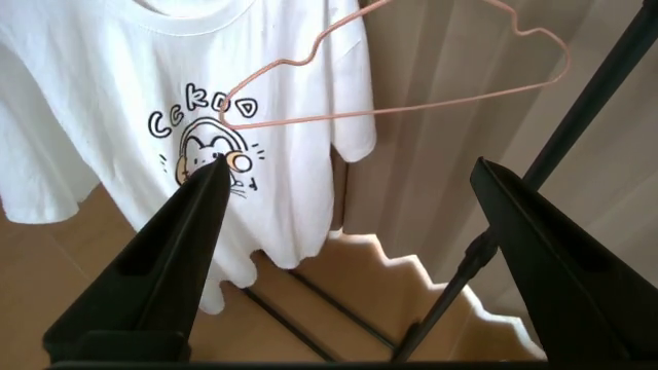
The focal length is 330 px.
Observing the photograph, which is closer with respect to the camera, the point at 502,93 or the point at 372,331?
the point at 502,93

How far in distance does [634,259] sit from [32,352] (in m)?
1.680

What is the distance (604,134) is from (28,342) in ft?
5.405

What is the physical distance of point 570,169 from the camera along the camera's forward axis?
2.325 ft

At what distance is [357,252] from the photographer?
4.620 feet

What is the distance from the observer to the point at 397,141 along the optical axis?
0.970 m

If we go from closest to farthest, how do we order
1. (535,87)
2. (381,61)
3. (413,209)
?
1. (535,87)
2. (381,61)
3. (413,209)

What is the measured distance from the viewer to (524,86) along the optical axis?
651mm

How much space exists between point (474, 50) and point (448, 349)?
3.265ft

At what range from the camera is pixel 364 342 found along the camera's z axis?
1169mm

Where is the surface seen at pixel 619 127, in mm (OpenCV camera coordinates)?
(540, -111, 604)

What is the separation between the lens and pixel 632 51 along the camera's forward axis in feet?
0.695

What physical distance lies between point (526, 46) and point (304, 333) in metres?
1.078

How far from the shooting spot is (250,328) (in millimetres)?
1188

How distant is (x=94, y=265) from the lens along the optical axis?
1225 mm

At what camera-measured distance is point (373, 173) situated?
44.25 inches

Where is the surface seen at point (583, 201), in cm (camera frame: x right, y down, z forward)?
(57.3, 3.2, 73.5)

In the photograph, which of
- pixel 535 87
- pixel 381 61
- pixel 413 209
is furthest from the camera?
pixel 413 209

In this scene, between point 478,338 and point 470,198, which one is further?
point 478,338

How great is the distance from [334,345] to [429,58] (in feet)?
3.187

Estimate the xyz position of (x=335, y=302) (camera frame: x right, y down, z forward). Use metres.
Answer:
(0.026, 0.439, 1.258)

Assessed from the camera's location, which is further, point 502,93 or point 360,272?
point 360,272

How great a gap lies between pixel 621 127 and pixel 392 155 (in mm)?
541
